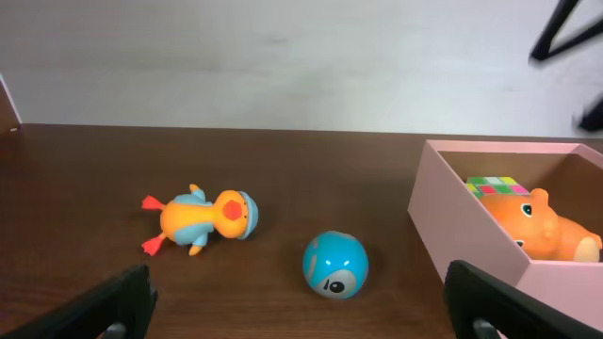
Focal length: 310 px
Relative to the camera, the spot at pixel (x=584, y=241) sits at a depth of 10 inches.
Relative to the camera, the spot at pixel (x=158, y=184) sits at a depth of 17 inches.
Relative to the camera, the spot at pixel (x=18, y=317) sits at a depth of 10 inches.
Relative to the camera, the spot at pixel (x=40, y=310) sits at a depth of 10 inches.
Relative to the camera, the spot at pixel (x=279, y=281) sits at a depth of 12 inches.
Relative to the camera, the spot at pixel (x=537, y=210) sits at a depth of 9 inches.
